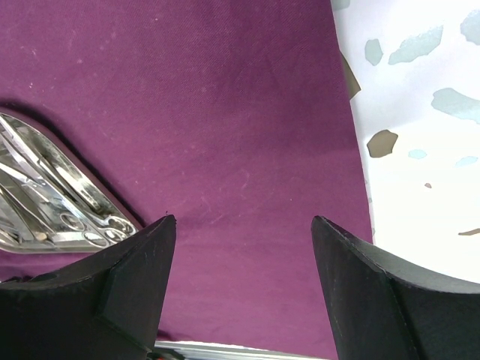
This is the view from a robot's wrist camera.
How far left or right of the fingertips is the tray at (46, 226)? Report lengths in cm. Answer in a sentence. The lateral move that lines the hand up with the tray at (46, 226) is 20.2 cm left.
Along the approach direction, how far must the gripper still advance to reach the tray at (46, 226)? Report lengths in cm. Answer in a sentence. Counting only the direction the gripper points, the tray at (46, 226) is ahead of the jaw tips by 7.5 cm.
